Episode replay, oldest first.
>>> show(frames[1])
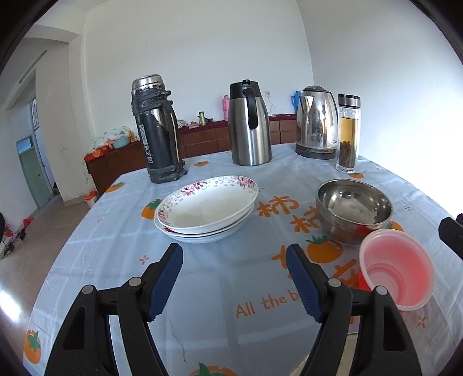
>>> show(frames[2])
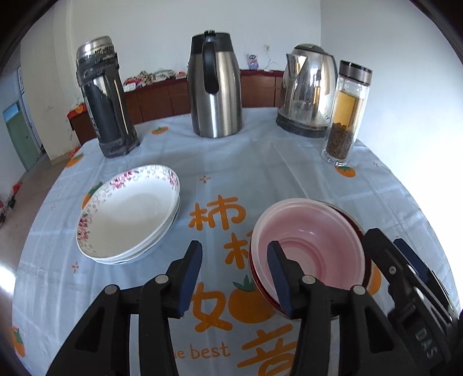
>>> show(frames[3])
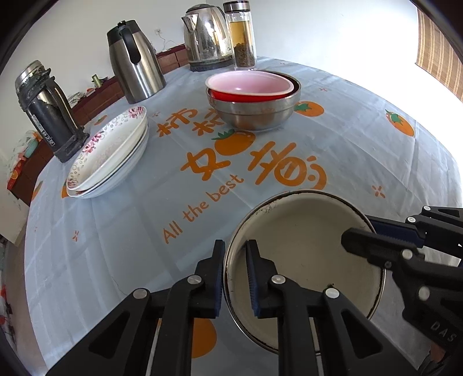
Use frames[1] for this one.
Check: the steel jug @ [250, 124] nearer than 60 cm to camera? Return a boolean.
True

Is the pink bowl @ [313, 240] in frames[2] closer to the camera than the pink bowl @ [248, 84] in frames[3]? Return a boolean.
True

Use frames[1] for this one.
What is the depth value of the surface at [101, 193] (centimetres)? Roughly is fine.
About 221 cm

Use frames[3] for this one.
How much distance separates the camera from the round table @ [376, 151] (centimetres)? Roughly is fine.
About 19 cm

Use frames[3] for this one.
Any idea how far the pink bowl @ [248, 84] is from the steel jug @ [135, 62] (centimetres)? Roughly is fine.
About 31 cm

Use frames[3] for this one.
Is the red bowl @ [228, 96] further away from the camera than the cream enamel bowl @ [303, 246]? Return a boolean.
True

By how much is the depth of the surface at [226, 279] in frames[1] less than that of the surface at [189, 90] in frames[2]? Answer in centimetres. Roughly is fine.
15 cm

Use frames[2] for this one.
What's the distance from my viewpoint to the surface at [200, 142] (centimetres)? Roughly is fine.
About 40 cm

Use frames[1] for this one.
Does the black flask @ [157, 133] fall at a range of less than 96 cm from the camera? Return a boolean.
True

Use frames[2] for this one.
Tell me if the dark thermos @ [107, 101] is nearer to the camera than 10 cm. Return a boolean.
False

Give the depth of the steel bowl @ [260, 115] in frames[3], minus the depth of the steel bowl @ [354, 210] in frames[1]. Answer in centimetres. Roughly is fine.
-5 cm

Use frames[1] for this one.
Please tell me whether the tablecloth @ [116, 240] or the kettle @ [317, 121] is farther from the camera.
The kettle

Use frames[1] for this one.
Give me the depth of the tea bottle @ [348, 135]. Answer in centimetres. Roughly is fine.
About 38 cm

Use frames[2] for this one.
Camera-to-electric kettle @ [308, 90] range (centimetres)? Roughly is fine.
About 35 cm

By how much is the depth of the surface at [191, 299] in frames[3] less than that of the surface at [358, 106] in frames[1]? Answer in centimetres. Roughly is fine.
26 cm

